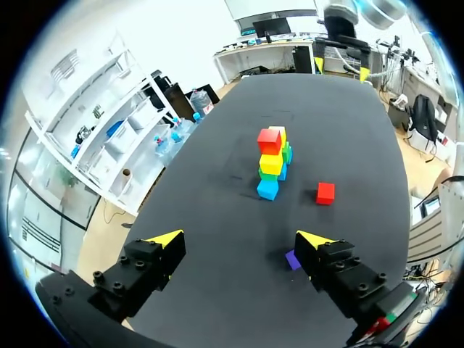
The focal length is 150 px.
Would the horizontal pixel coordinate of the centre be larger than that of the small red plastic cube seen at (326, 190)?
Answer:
no
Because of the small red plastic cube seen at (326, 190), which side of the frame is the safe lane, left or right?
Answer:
left
